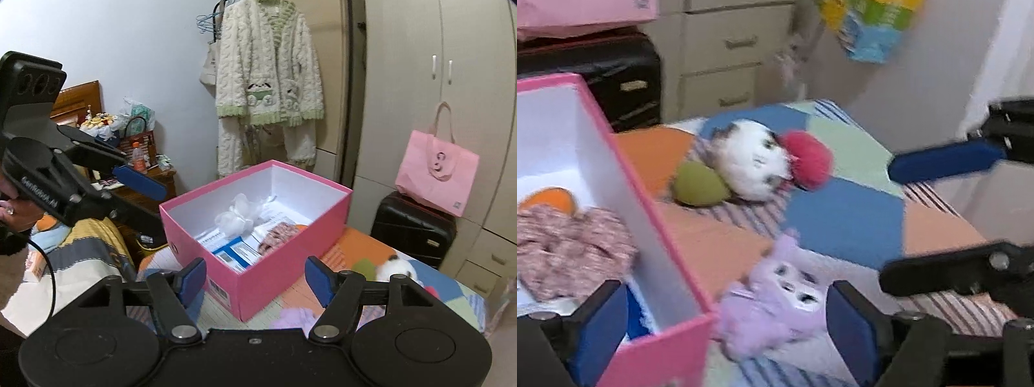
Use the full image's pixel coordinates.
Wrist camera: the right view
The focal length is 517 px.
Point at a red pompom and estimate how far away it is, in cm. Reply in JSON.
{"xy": [809, 158], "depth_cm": 52.5}
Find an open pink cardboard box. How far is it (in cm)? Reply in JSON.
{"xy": [660, 352], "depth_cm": 26.4}
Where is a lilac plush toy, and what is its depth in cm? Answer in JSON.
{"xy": [774, 301], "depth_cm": 37.5}
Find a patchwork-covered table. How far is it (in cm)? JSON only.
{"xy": [853, 221], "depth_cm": 50.5}
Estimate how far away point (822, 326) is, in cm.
38.2
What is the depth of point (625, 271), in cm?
36.5
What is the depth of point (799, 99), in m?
1.42
